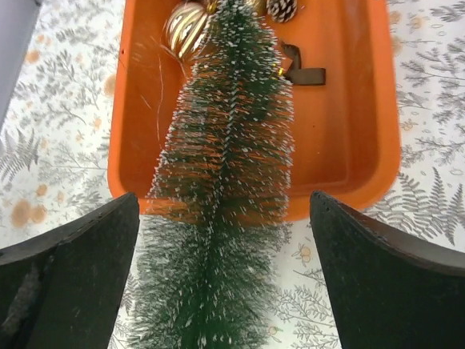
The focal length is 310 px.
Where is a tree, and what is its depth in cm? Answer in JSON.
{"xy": [204, 289], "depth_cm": 19.6}
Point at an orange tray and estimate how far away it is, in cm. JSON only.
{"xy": [345, 126], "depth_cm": 35.8}
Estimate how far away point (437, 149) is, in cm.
32.7
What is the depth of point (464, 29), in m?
0.34
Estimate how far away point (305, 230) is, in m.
0.35
